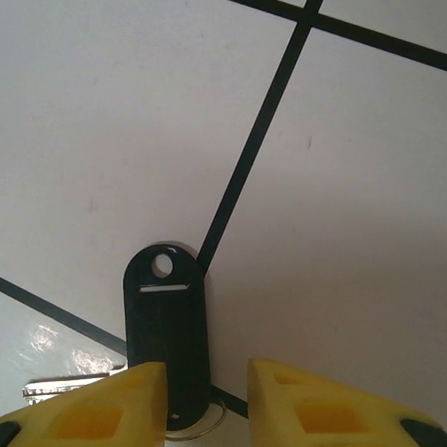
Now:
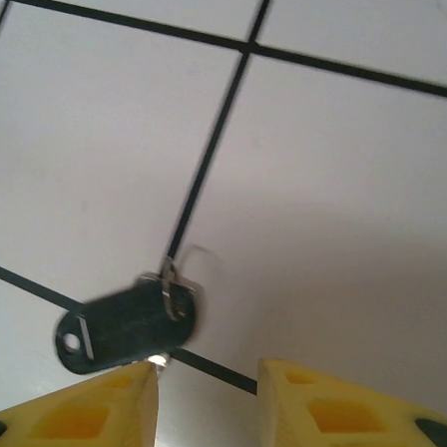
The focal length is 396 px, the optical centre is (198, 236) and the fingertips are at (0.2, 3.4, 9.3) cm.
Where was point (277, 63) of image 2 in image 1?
[342, 38]
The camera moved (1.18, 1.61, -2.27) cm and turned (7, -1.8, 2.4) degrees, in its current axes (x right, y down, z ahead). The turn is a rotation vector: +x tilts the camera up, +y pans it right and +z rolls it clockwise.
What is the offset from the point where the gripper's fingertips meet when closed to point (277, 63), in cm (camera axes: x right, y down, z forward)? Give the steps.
Match in image 1: (342, 38)
Lens distortion: small
Corrected for the turn = (342, 38) rotated by (-7, 1.8, -2.4) degrees = (341, 88)
Disparity in x = 341 - 277 = 64 px
Pixels from centre = 341 - 198 = 143 px
Depth = (focal length × move right - pixels from centre × move ahead) / disparity = (396 × 1.18 - 143 × (-2.27)) / 64 = (467.28 - (-324.61)) / 64 = 791.89 / 64 = 12.4 cm
Right of the camera = (x - centre x) × depth / focal length = (277 - 198) × 12.4 / 396 = 2.5 cm
Down from the camera = (y - centre y) × depth / focal length = (63 - 236) × 12.4 / 396 = -5.4 cm
From the fingertips = (right, down, depth) - fingertips = (2.5, -5.4, 12.4) - (0.2, 3.4, 9.3) = (2.3, -8.8, 3.1) cm
Between the fingers? no
